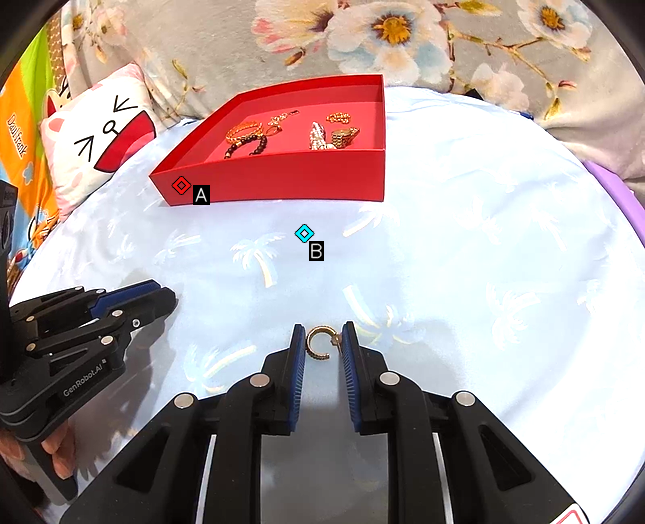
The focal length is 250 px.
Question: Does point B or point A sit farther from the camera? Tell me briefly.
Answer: My answer is point A.

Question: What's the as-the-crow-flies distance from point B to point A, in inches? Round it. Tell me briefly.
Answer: ~6 inches

